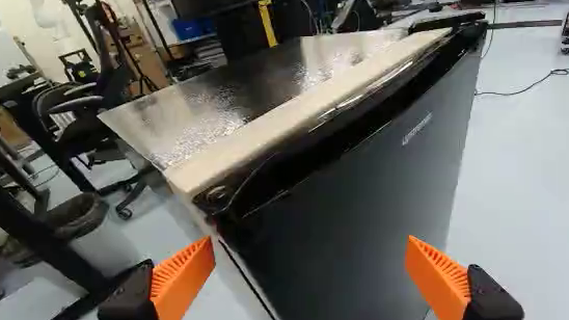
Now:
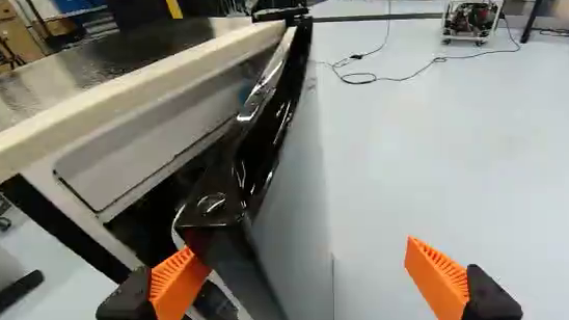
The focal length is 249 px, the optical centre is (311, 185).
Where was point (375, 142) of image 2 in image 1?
[482, 166]
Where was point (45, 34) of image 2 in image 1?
[167, 58]
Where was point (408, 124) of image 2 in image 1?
[525, 146]
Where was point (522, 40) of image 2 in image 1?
out of view
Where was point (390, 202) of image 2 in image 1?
[510, 240]
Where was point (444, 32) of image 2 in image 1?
[564, 41]
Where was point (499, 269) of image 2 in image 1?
out of view
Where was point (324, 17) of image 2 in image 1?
hidden
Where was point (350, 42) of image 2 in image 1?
hidden
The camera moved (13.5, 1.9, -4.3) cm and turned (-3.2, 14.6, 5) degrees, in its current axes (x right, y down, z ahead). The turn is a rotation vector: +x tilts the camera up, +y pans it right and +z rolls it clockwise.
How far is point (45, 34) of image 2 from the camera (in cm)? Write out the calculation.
In image 1: (167, 58)
Lens distortion: too large to triangulate
Depth by eye ~ 322.7 cm
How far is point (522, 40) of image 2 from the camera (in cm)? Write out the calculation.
In image 1: out of view, so can't triangulate
Depth by eye ~ 256.3 cm
